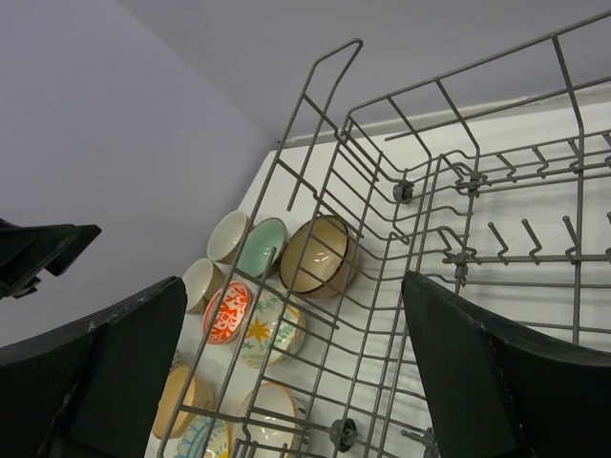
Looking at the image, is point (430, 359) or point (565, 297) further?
point (565, 297)

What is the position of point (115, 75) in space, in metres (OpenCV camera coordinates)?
(-0.385, -0.313, 0.748)

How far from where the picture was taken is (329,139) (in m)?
0.809

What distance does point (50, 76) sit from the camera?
2.242 feet

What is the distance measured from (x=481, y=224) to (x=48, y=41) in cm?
79.0

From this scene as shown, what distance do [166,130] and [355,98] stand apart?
0.419 m

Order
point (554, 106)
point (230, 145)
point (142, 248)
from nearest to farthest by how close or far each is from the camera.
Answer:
point (554, 106), point (142, 248), point (230, 145)

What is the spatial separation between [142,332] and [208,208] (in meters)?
0.821

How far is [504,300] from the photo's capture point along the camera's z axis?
0.378m

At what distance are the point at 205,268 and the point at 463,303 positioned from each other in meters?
0.689

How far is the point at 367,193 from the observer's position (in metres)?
0.636

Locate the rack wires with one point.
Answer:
[400,191]

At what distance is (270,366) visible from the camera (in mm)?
566

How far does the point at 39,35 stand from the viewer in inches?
26.27

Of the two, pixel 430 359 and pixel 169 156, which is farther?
pixel 169 156

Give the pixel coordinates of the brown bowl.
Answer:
(320, 252)

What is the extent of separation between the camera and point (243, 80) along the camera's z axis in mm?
804

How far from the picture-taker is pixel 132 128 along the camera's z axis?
77.9 centimetres

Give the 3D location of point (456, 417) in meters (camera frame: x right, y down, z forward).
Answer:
(0.039, 0.048, 0.096)
